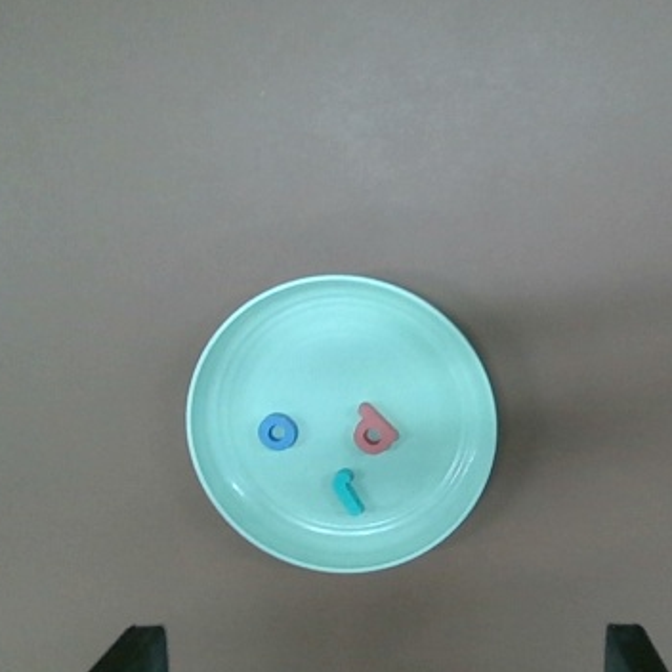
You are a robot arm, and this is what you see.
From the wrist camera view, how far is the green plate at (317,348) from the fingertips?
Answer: 33.0 cm
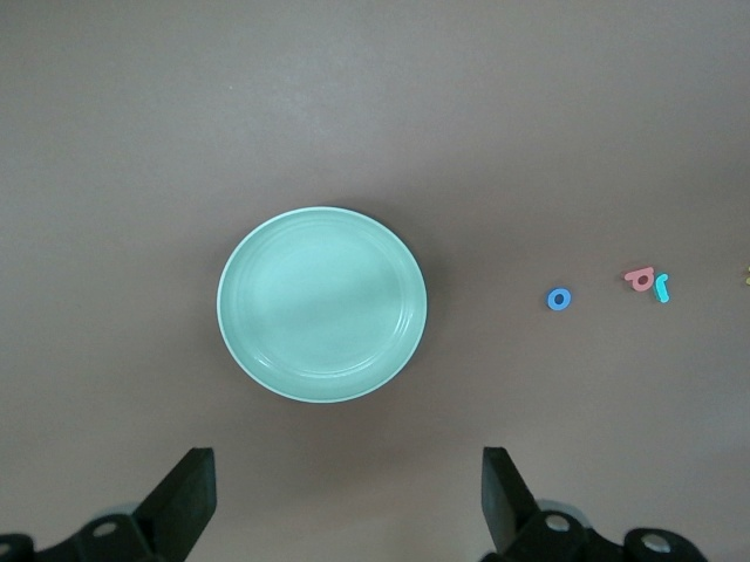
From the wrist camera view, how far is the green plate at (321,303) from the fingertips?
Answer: 29.3 cm
